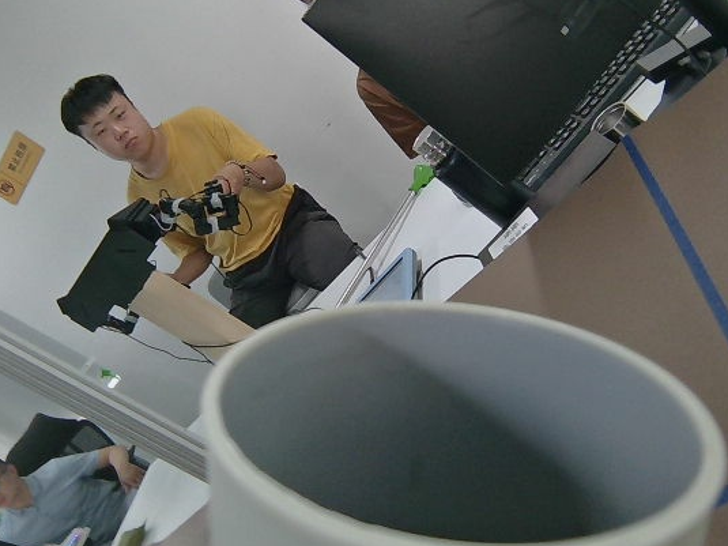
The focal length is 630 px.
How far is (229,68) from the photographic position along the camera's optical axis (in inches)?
102.96

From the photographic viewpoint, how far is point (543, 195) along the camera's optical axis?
0.833m

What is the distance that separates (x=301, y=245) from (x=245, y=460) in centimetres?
186.1

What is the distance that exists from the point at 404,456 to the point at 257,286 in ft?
6.376

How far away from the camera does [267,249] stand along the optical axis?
6.696 feet

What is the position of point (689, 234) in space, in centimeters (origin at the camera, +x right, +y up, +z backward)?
(26.5, 3.1, -51.2)

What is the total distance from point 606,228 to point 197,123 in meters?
1.655

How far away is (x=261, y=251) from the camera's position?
2038mm

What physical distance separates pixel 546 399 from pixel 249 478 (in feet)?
0.248

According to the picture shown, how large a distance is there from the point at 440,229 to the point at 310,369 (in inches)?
44.88

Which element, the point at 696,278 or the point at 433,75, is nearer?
the point at 696,278

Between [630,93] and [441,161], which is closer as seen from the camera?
[441,161]

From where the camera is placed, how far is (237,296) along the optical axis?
2130mm

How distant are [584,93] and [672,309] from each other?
0.357 metres

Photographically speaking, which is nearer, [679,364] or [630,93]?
[679,364]

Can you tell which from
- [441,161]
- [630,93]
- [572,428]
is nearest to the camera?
[572,428]

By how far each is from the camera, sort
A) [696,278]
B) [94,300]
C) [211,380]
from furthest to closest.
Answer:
1. [94,300]
2. [696,278]
3. [211,380]

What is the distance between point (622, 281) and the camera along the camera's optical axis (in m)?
0.549

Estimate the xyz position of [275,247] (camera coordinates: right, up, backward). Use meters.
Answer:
(-0.284, 0.083, -2.019)

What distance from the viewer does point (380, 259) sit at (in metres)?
1.444

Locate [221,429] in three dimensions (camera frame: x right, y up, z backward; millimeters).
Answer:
(-23, -25, -100)

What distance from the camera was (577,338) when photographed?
5.12 inches

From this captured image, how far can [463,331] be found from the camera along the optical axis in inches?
5.64
